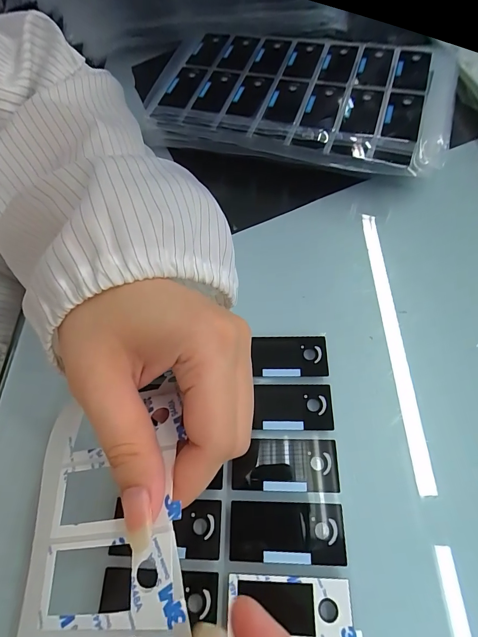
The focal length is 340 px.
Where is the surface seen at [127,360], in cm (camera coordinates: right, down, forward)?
(-4.4, 1.6, 13.3)

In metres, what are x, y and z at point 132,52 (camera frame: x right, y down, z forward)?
(-0.120, -0.300, 0.382)

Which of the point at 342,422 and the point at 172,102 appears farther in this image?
the point at 342,422

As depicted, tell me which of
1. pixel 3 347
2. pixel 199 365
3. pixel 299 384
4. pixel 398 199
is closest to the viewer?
pixel 199 365

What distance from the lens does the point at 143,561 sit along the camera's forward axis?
12.2 cm

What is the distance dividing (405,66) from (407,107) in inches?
2.17

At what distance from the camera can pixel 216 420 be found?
0.404 feet

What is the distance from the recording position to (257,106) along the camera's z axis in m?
0.288

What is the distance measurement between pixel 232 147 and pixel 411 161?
0.474ft

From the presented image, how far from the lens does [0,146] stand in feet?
0.676

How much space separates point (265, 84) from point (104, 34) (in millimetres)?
228

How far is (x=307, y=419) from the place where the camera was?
20.5 cm

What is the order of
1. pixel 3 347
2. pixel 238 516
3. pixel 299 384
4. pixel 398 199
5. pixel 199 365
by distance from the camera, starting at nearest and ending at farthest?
pixel 199 365, pixel 238 516, pixel 299 384, pixel 3 347, pixel 398 199

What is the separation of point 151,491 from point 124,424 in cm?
2.6

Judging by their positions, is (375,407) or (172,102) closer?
(172,102)

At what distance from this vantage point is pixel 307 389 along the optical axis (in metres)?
0.212

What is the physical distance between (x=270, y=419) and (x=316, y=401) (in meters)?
0.030

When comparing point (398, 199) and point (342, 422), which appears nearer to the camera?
point (398, 199)

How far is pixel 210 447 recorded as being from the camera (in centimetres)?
12.4

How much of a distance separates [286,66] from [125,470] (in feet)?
1.178

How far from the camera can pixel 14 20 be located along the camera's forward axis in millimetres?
227

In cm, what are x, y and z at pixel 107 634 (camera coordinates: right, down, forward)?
(-4.6, 11.0, 11.8)

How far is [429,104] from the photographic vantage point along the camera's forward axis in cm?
28.2
